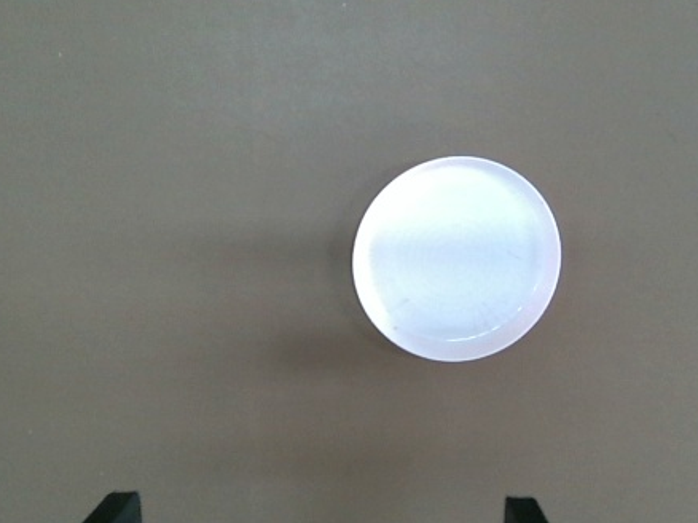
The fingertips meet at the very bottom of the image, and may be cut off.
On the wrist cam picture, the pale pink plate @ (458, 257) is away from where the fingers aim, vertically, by 4.0cm up.
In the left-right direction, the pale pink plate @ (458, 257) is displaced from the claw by 9.5cm to the right.
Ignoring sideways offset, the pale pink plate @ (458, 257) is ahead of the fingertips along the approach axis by 40.1cm.
